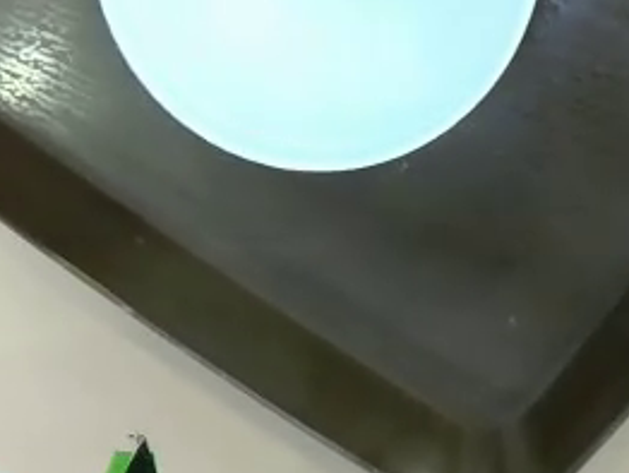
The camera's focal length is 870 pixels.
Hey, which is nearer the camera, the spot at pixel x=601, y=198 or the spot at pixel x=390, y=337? spot at pixel x=601, y=198
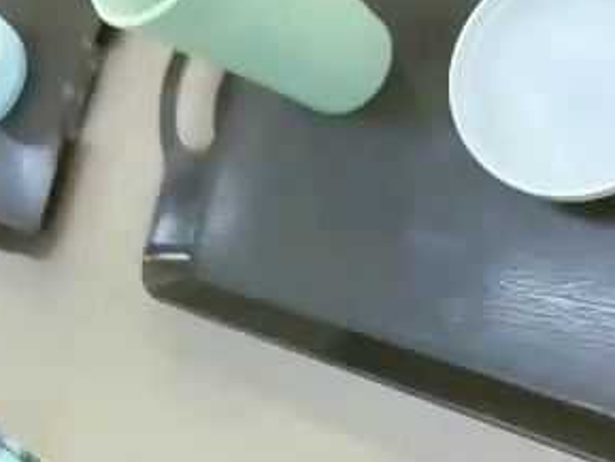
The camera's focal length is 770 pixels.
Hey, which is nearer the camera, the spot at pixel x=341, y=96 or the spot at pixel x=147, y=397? spot at pixel x=341, y=96
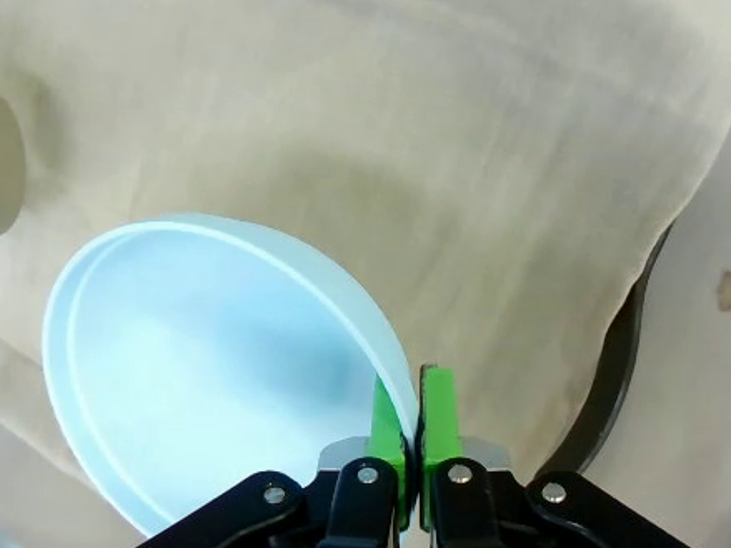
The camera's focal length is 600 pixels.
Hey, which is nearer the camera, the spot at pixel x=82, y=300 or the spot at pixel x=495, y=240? spot at pixel x=82, y=300
